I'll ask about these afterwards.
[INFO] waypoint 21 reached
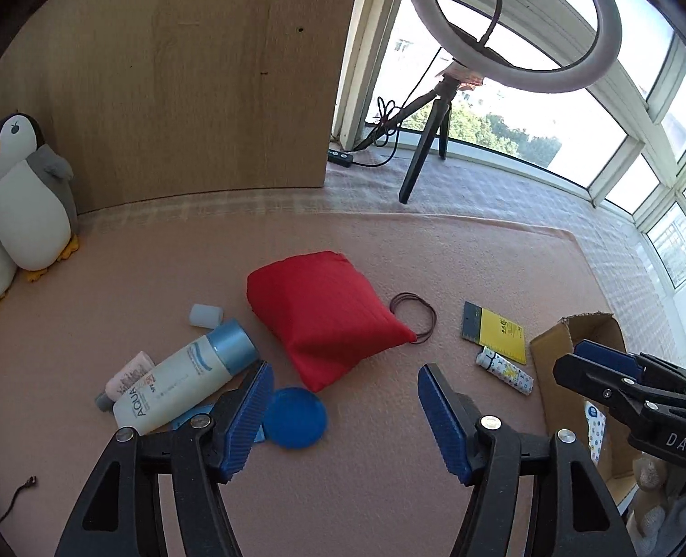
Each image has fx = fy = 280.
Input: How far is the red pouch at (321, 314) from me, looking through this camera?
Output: 22.4 cm
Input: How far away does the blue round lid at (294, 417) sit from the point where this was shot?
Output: 21.2 cm
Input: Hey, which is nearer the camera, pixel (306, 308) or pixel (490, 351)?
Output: pixel (306, 308)
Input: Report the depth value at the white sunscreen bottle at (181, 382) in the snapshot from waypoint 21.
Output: 19.3 cm
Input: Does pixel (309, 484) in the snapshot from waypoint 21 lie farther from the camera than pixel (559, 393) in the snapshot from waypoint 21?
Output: no
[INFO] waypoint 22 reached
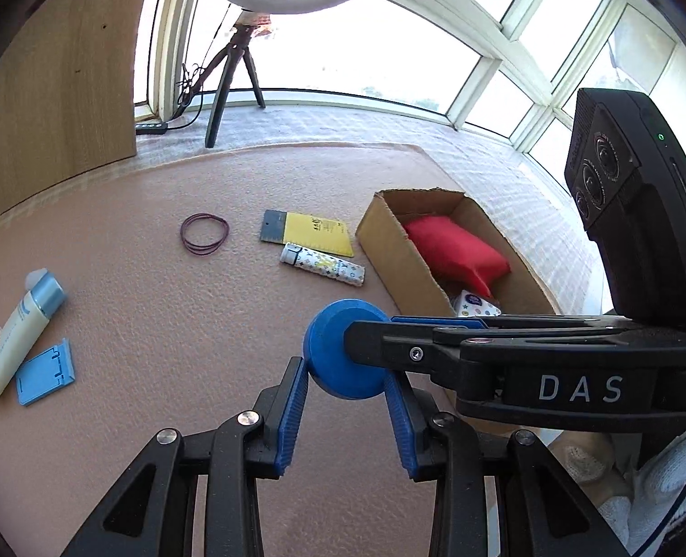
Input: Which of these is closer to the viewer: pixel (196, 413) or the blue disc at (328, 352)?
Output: the blue disc at (328, 352)
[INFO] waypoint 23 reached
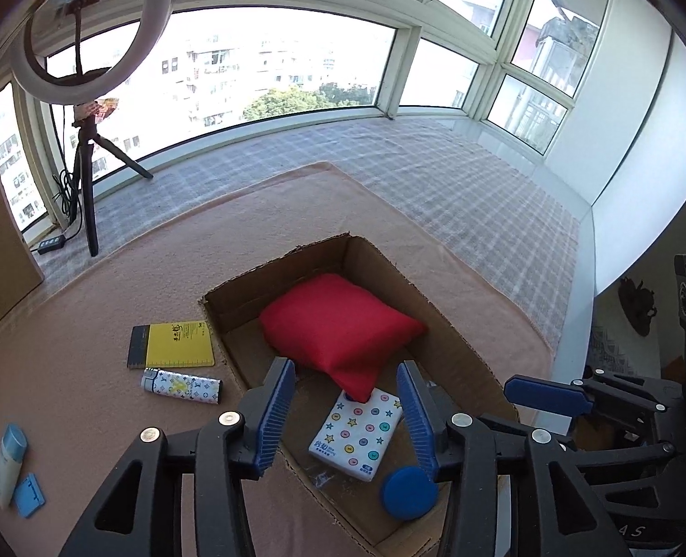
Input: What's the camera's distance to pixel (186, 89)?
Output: 42.3 cm
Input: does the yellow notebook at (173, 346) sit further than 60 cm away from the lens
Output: no
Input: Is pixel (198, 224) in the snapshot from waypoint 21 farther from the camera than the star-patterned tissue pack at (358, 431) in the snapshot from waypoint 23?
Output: yes
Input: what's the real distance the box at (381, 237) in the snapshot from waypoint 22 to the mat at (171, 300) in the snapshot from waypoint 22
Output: 21.9 cm
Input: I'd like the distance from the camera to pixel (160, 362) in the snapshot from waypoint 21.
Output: 21.7 cm
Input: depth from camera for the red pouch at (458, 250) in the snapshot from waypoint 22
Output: 30.2 cm
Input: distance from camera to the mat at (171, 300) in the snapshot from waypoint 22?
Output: 21.6 cm
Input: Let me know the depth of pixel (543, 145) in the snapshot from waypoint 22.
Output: 120.3 cm
